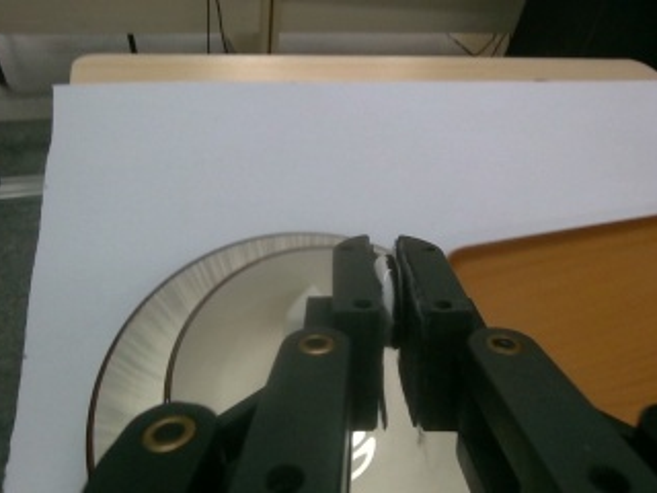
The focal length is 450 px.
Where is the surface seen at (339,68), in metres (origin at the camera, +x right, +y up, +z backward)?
(0.013, 0.204, -0.509)

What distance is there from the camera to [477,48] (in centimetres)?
211.6

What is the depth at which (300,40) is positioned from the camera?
1.61 meters

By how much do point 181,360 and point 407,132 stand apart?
31.0 centimetres

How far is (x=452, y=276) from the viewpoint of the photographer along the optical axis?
0.293 feet

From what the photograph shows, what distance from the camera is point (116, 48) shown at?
1452 mm

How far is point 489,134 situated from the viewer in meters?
0.42

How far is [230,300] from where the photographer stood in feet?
0.55

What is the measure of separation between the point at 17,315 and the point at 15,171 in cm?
46.3

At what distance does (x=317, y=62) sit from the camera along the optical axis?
20.11 inches

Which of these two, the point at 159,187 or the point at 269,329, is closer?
the point at 269,329

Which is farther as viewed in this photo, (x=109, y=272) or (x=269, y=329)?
(x=109, y=272)

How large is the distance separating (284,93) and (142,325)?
0.28m

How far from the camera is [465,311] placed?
0.08m

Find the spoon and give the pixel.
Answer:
(387,284)

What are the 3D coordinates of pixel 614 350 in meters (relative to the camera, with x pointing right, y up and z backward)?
(0.173, -0.063, -0.263)

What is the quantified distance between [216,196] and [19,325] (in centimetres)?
77.5

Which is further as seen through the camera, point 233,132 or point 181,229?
point 233,132
